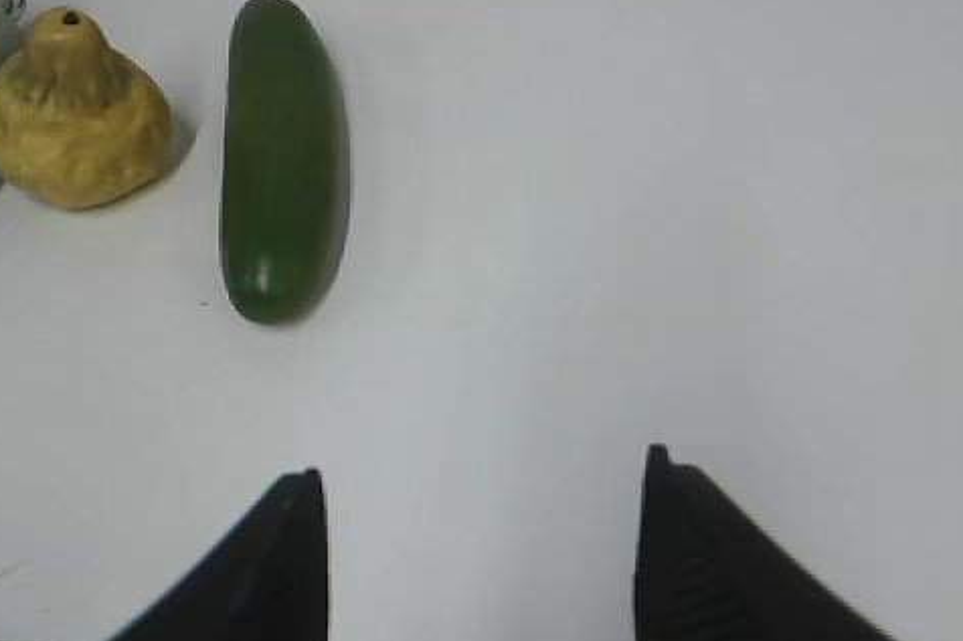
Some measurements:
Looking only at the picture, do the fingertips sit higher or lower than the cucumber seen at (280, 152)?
lower

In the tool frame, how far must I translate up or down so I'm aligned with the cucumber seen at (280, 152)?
2.9 cm down

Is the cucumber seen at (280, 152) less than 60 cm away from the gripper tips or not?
yes

